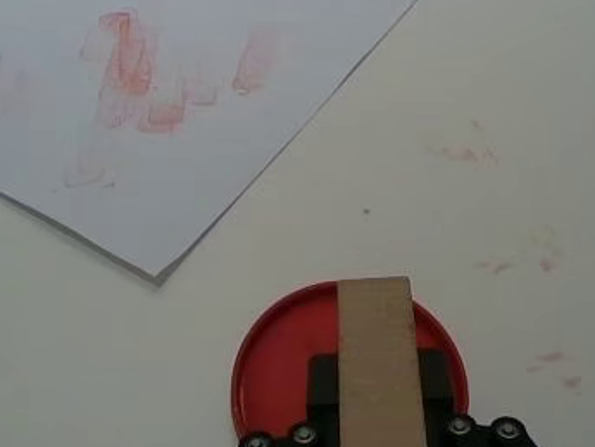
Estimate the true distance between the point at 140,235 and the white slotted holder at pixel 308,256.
can't see any white slotted holder
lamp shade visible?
no
Please tell me the depth of the round red disc at pixel 276,365 as seen from the camera.
8.1 in
